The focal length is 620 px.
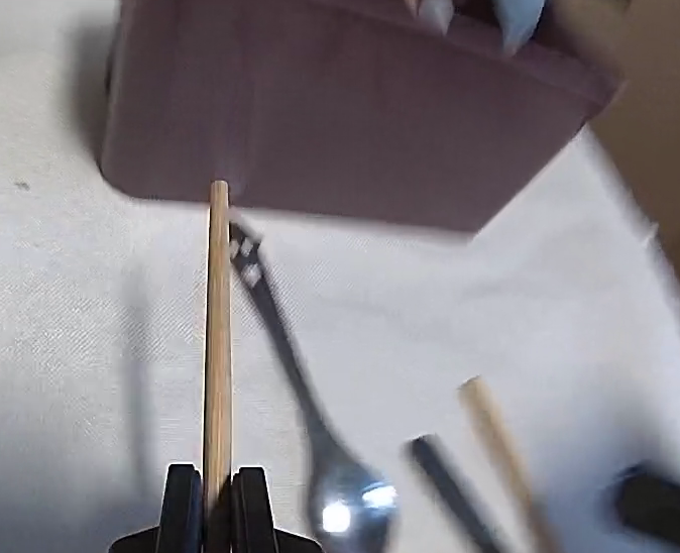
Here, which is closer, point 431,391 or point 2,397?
point 2,397

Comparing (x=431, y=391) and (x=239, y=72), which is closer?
(x=239, y=72)

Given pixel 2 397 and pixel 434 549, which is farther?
pixel 434 549

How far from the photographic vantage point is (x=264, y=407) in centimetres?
19.8

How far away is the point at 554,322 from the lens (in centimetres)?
28.8

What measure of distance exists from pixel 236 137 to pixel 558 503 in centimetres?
18.5

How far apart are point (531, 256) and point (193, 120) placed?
0.190m

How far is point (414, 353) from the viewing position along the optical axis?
0.240 meters

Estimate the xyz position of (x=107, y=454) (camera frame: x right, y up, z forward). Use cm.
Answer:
(-6.6, -5.2, 16.6)

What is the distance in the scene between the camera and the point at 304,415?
0.665 feet

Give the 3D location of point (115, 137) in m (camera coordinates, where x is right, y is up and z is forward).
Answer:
(-0.075, 0.048, 0.198)

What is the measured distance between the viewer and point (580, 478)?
0.241 metres

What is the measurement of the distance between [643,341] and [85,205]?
11.08 inches

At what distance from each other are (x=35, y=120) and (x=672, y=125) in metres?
0.590

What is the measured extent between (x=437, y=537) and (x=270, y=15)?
17.2 cm

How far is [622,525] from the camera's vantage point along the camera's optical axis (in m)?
0.177

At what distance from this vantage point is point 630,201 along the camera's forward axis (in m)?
0.669

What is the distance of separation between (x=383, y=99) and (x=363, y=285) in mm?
79

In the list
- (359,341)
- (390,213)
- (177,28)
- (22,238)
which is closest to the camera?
(177,28)

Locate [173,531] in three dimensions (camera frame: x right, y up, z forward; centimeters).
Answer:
(-2.5, -4.0, 8.9)

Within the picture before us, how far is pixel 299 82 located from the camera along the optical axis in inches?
7.37

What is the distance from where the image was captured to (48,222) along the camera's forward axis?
20.2 centimetres

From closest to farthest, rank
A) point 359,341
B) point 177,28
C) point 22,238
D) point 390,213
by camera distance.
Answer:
1. point 177,28
2. point 22,238
3. point 359,341
4. point 390,213
